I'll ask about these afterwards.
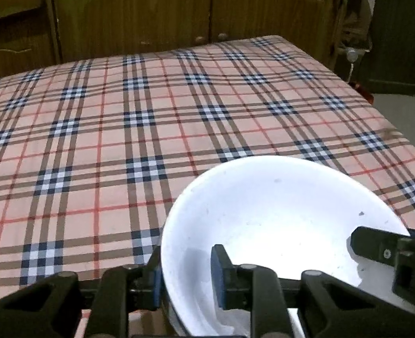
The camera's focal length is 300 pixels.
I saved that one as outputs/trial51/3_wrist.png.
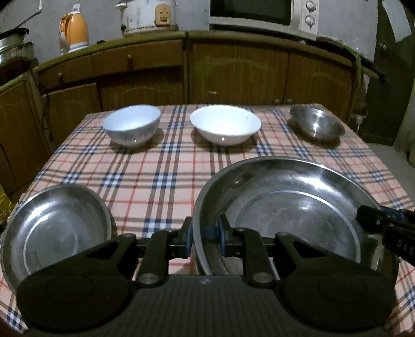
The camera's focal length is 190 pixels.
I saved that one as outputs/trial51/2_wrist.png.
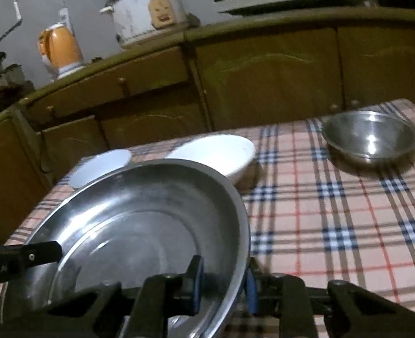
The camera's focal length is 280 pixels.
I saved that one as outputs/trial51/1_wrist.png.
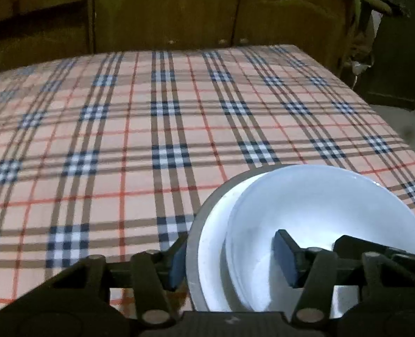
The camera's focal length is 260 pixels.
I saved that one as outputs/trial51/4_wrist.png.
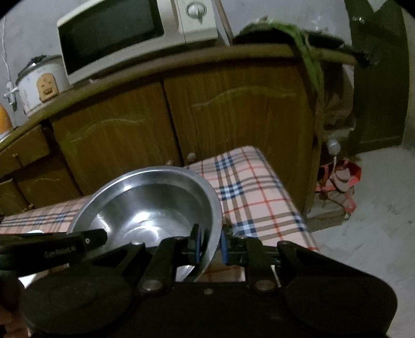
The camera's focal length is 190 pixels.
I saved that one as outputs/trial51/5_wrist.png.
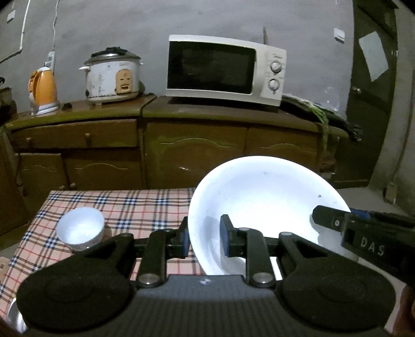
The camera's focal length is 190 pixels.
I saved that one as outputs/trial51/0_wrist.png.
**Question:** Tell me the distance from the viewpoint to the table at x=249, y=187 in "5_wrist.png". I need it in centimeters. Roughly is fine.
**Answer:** 34cm

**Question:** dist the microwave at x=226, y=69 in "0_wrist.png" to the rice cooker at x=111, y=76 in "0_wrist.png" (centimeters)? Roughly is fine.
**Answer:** 48cm

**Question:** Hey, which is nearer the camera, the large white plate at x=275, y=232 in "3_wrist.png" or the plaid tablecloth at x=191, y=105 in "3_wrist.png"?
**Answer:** the large white plate

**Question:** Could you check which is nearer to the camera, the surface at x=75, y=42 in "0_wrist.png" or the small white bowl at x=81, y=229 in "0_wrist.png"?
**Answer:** the small white bowl at x=81, y=229 in "0_wrist.png"

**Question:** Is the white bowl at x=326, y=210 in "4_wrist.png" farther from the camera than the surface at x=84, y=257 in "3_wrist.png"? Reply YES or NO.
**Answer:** NO

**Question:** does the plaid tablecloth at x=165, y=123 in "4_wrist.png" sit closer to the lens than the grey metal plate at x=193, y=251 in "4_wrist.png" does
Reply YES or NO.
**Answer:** NO

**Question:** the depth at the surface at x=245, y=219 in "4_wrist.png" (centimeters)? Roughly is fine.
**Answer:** 14cm

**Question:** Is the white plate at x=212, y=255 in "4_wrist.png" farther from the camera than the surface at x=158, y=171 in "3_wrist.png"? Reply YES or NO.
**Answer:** NO

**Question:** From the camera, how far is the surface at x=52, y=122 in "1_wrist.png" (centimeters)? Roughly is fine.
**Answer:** 97cm

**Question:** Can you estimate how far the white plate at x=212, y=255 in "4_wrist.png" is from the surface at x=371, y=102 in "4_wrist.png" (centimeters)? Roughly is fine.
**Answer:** 191cm

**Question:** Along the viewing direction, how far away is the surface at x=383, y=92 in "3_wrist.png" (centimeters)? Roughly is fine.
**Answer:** 164cm

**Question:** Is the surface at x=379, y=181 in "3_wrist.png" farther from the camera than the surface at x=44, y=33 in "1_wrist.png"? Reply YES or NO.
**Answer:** NO

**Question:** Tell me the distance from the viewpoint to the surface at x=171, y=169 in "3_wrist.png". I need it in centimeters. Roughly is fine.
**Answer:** 31cm

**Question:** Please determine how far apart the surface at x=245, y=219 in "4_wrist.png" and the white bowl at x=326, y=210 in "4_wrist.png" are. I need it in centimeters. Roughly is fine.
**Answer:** 7cm

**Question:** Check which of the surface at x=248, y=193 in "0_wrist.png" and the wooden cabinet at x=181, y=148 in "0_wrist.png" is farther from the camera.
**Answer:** the wooden cabinet at x=181, y=148 in "0_wrist.png"

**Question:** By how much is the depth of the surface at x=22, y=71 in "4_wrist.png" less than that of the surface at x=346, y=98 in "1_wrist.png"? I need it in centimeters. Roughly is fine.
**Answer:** 21cm

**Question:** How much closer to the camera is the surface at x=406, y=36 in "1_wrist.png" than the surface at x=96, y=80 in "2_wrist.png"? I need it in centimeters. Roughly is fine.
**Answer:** 13cm

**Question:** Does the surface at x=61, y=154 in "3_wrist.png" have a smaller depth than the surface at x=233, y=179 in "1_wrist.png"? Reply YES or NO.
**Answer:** YES

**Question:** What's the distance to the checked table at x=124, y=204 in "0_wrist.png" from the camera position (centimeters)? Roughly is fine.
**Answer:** 55cm

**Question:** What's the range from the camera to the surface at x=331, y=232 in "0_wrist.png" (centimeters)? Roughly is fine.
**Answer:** 15cm

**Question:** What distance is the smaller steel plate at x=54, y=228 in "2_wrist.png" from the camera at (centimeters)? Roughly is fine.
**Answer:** 23cm

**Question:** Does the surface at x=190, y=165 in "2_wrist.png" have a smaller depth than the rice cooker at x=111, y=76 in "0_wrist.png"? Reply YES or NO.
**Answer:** YES

